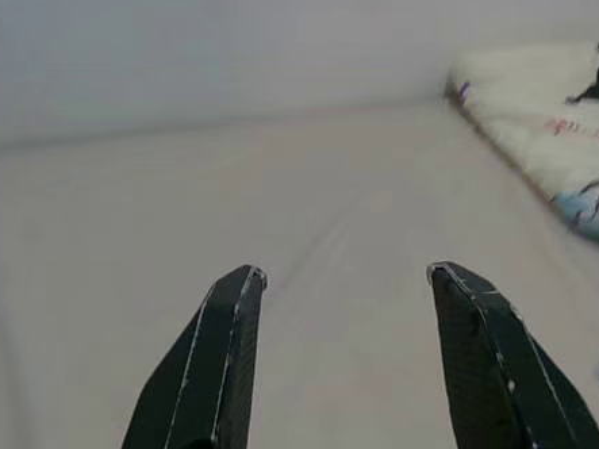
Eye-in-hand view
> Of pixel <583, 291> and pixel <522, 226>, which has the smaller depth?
Pixel <583, 291>.
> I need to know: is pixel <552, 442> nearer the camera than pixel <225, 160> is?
Yep.
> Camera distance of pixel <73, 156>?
Around 80.3 cm.
